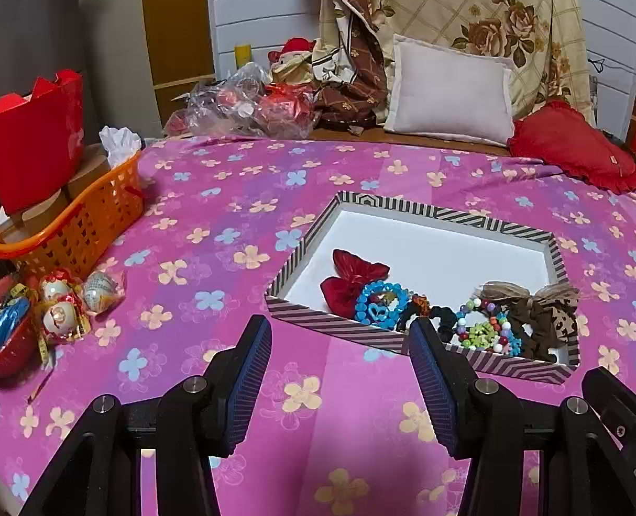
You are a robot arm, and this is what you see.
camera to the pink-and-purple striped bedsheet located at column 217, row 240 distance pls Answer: Approx. 46.8 cm.
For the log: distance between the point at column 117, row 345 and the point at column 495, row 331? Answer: Approx. 42.3 cm.
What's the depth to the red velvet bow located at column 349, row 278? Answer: Approx. 36.3 cm.
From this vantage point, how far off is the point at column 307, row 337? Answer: Approx. 32.8 cm.
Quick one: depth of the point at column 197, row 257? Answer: Approx. 41.6 cm.
